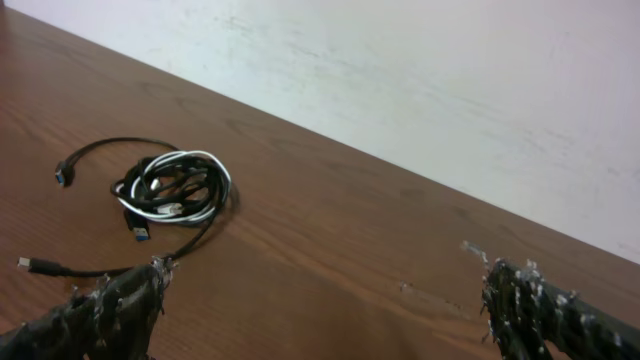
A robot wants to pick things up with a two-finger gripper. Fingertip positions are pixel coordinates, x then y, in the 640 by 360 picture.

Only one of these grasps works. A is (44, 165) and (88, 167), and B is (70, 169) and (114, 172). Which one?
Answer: A

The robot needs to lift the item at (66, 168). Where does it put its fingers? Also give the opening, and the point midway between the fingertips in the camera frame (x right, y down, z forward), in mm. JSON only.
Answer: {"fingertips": [[31, 170], [95, 170]], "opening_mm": 57, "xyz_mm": [-278, -9, 354]}

